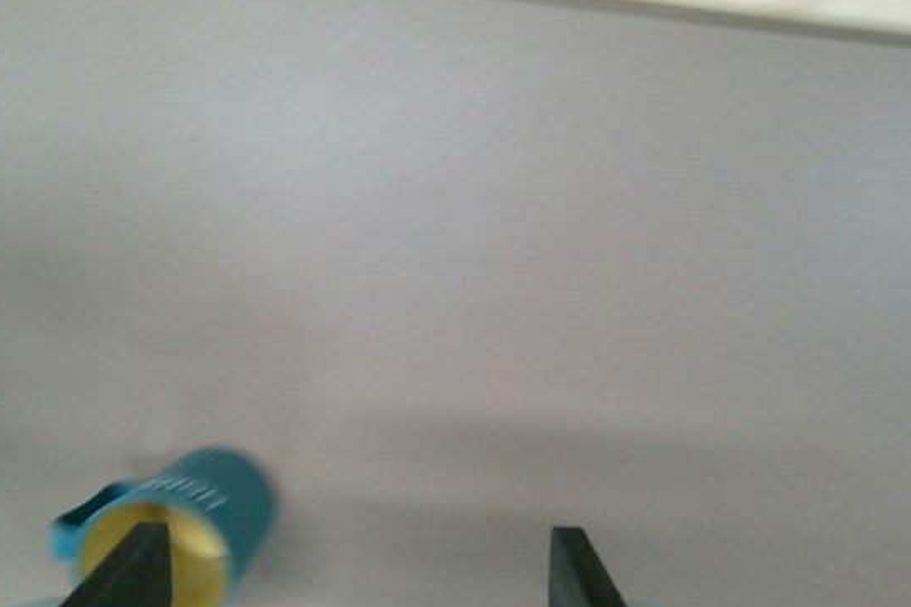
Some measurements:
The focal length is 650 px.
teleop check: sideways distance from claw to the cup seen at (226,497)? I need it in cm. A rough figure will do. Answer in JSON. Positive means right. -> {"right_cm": -9}
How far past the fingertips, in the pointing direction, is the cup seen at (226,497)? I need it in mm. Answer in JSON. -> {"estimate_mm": 182}
